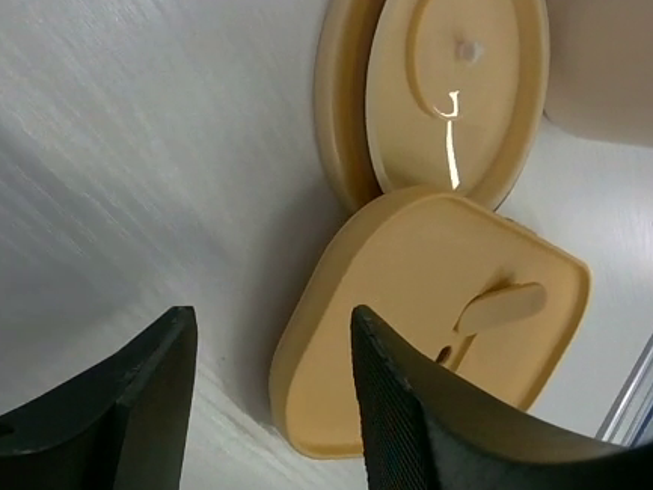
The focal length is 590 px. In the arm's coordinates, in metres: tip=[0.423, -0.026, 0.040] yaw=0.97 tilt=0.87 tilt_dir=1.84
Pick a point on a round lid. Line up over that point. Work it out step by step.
Round lid: pixel (460, 42)
Going straight down, the gripper lands at: (209, 292)
Offset right in the picture: about 0.096 m
Offset up in the picture: about 0.073 m
Picture right, in the arm's axes = (cos(yaw), sin(yaw)) = (cos(0.97), sin(0.97)) = (0.565, 0.825)
Picture up, in the arm's axes = (-sin(yaw), cos(yaw)) = (-0.825, 0.565)
Move = offset right * picture right + offset up * picture up = 0.096 * (0.565, 0.825) + 0.073 * (-0.825, 0.565) = (-0.006, 0.120) m
New position = tip + move = (0.423, -0.026) + (-0.006, 0.120) = (0.417, 0.094) m
Length of the move = sqrt((-0.006)^2 + 0.120^2) = 0.120 m
Lined up already (within 0.02 m)? 0.120 >= 0.02, so no
